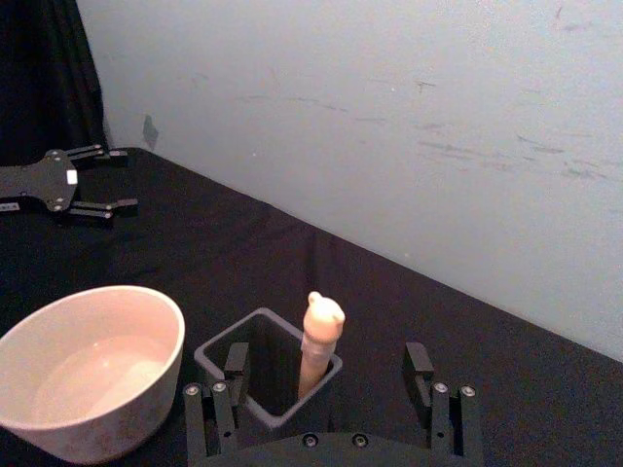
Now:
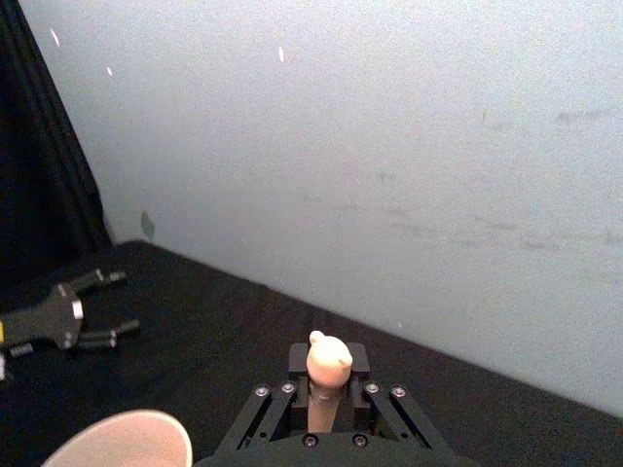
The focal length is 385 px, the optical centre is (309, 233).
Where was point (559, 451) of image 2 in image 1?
[560, 385]
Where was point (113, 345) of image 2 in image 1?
[107, 217]
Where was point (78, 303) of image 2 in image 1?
[73, 171]
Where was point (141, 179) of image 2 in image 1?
[148, 78]
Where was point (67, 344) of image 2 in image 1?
[58, 208]
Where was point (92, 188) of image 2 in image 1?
[94, 85]
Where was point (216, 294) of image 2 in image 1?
[217, 205]
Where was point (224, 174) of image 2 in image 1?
[242, 75]
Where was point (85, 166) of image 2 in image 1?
[87, 60]
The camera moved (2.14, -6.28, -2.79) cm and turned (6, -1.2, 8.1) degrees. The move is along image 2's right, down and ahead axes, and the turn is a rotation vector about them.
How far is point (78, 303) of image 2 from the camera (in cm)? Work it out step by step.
Match in image 1: (73, 171)
Lens distortion: small
Without the rotation = (73, 171) rotated by (-6, 1.2, -8.1) degrees = (82, 245)
Shift in y = 245 - 303 = -58 px
Pixels from centre = 245 - 233 = 12 px
Depth = (focal length * move down - pixels from centre * move ahead) / shift = (385 * (-6.28) - 12 * (-2.79)) / (-58) = (-2417.8 - (-33.48)) / (-58) = -2384.32 / (-58) = 41.1 cm
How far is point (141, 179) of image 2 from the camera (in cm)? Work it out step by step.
Match in image 1: (148, 78)
Lens distortion: small
Without the rotation = (148, 78) rotated by (-6, 1.2, -8.1) degrees = (146, 146)
Shift in y = 146 - 179 = -33 px
Pixels from centre = 146 - 233 = -87 px
Depth = (focal length * move down - pixels from centre * move ahead) / shift = (385 * (-6.28) - (-87) * (-2.79)) / (-33) = (-2417.8 - 242.73) / (-33) = -2660.53 / (-33) = 80.6 cm
